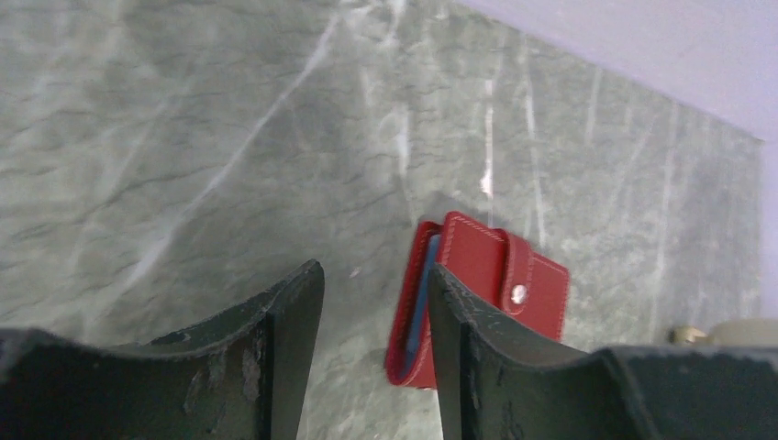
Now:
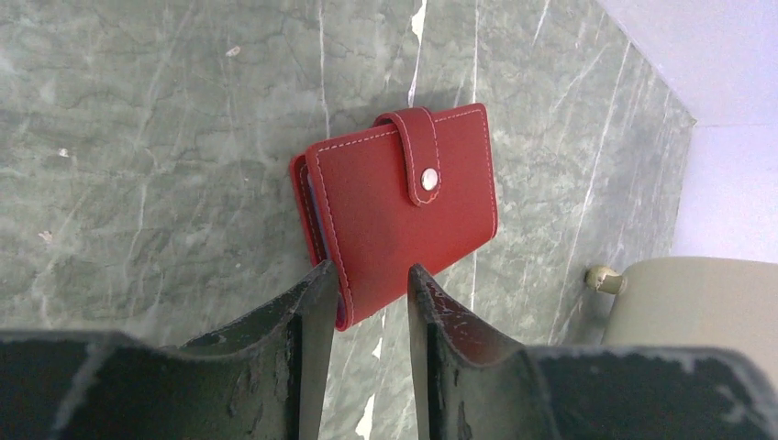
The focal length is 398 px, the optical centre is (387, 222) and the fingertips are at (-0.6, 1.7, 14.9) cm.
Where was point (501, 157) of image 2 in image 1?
[571, 261]
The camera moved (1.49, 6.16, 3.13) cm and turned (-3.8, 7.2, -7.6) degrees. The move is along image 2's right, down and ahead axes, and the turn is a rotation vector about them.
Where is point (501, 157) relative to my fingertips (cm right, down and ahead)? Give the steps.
Match in image 1: (571, 261)
Lens distortion: small
Corrected for the turn = (571, 261) rotated by (3.8, -7.2, 7.6) degrees = (508, 253)
Disparity in y = 253 - 157 = 96 px
Pixels from centre = 253 - 222 = 31 px
Depth = (focal length * move down - pixels from centre * move ahead) / disparity = (398 * 6.16 - 31 * 3.13) / 96 = (2451.68 - 97.03) / 96 = 2354.65 / 96 = 24.5 cm
Right of the camera = (x - centre x) * depth / focal length = (501 - 387) * 24.5 / 398 = 7.0 cm
Down from the camera = (y - centre y) * depth / focal length = (157 - 222) * 24.5 / 398 = -4.0 cm
From the fingertips = (right, down, depth) - fingertips = (7.0, -4.0, 24.5) - (-0.6, 1.7, 14.9) = (7.6, -5.7, 9.6) cm
Is that point where the fingertips would close? no
